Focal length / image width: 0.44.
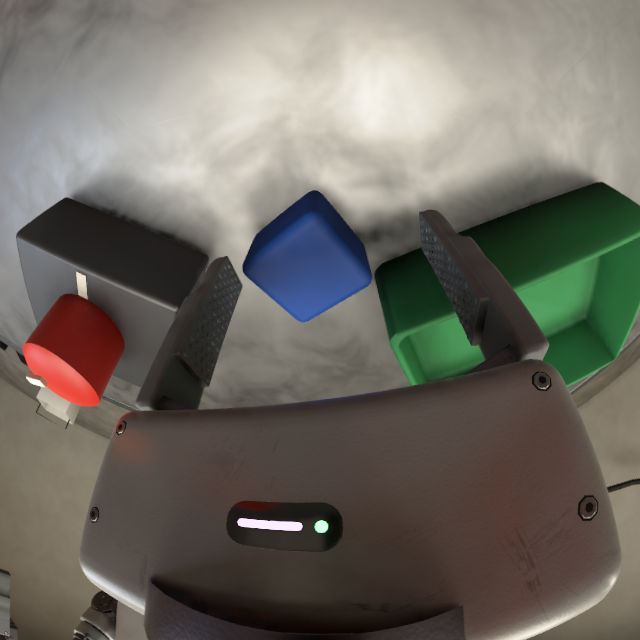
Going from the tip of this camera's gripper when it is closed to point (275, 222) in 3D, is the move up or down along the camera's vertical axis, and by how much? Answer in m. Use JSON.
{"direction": "up", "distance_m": 0.020}

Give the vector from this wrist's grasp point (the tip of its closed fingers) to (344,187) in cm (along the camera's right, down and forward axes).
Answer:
(1.3, -4.3, 1.3)

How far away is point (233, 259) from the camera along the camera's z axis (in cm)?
19.0

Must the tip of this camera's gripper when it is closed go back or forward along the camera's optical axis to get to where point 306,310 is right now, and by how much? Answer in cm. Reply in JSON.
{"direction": "forward", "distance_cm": 2.2}

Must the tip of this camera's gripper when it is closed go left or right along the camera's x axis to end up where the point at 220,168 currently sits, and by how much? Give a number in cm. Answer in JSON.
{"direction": "left", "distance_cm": 6.2}

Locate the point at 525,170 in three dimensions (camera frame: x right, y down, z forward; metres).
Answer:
(0.138, -0.101, 0.134)

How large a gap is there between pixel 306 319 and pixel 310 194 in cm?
7.4

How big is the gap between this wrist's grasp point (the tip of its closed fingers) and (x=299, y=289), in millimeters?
26

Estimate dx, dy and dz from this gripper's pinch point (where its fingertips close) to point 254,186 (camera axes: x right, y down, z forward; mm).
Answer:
(-42, -44, 12)

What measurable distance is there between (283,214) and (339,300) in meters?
0.060

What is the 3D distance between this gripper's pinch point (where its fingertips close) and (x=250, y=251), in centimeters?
4.2

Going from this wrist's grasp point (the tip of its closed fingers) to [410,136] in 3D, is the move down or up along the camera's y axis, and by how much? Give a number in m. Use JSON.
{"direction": "up", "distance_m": 0.068}

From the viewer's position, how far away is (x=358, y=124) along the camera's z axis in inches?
5.03

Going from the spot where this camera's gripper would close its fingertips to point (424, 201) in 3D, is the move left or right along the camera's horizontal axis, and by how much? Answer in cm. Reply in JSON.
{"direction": "right", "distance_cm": 6.4}

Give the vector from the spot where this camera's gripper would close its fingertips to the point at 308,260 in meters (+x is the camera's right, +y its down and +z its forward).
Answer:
(-0.008, 0.007, -0.002)

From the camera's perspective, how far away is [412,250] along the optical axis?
0.604 ft

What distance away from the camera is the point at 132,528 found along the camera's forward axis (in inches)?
1.40

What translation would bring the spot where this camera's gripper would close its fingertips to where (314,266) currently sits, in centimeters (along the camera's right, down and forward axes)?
(-0.5, 0.9, 0.1)

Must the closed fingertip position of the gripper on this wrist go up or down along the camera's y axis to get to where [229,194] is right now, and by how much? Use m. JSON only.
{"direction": "up", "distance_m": 0.042}

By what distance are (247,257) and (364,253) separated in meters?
0.068
